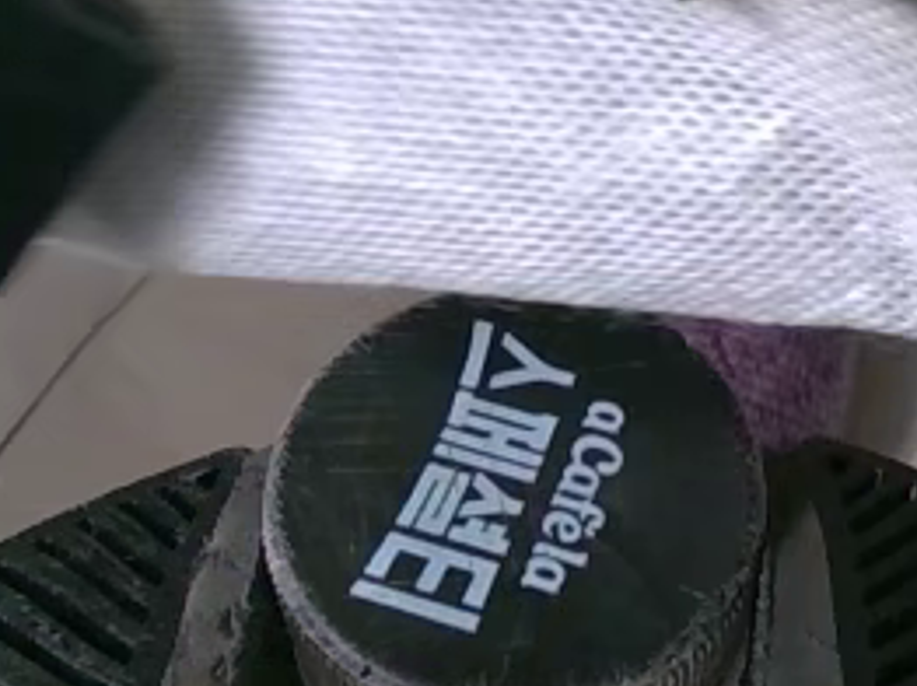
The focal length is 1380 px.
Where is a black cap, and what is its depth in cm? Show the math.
Position in the image: (519, 491)
Edges: (268, 524), (752, 568)
Size in the image = √((752 - 268)² + (568 - 524)²) = 486 px
Real size ≈ 3.5 cm
Distance from the camera = focal length × real size / size in the image = 1380 × 3.5 / 486 = 9.9 cm
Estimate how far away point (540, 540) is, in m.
0.101
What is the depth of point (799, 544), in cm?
10.2
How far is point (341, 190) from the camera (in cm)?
10.6
